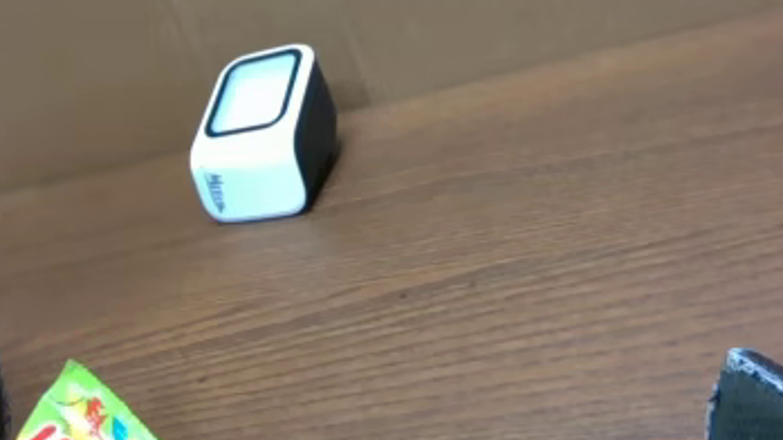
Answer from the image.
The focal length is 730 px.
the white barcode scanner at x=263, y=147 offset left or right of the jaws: left 6.7cm
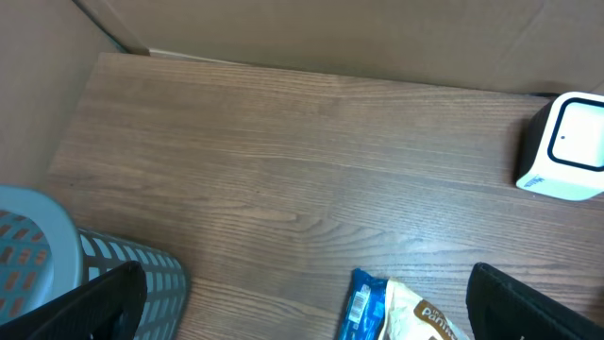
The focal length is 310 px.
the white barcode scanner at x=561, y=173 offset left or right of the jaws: right 33.1cm
